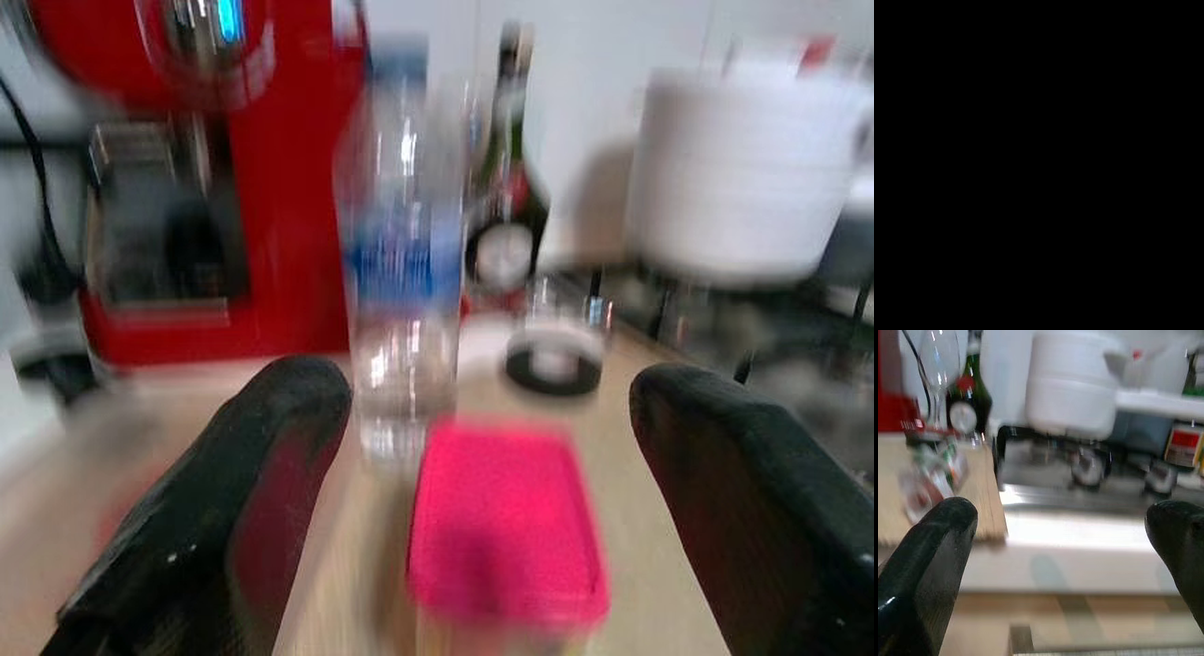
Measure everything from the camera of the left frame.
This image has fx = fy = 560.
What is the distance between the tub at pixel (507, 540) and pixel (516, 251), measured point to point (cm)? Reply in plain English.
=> Somewhere around 38.9 centimetres.
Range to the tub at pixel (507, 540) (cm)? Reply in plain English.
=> Approximately 18.6 centimetres.
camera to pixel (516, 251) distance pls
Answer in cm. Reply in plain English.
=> About 54.3 centimetres from the camera.
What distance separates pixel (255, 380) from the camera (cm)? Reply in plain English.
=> About 8.3 centimetres.
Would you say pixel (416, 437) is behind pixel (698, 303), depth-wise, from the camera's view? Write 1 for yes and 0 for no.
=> 0
